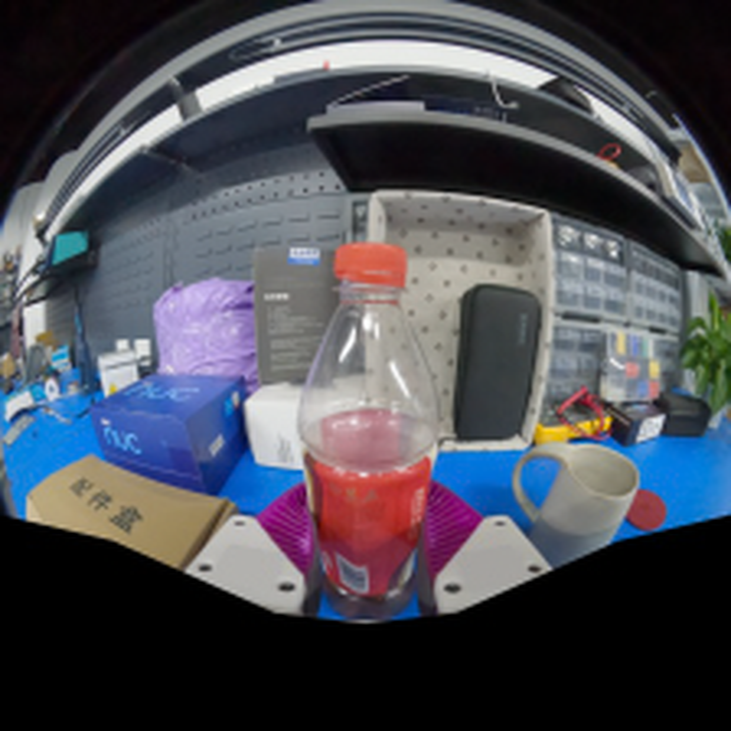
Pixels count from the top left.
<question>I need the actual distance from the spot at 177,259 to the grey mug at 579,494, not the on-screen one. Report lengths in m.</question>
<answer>about 0.906 metres</answer>
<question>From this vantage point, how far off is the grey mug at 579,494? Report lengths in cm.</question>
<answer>about 13.2 centimetres</answer>
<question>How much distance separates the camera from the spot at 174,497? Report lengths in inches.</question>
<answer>about 7.2 inches</answer>
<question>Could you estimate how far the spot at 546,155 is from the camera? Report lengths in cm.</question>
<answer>about 23.2 centimetres</answer>
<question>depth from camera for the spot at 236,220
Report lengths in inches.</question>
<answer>about 22.9 inches</answer>
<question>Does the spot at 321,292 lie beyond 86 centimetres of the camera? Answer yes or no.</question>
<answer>no</answer>
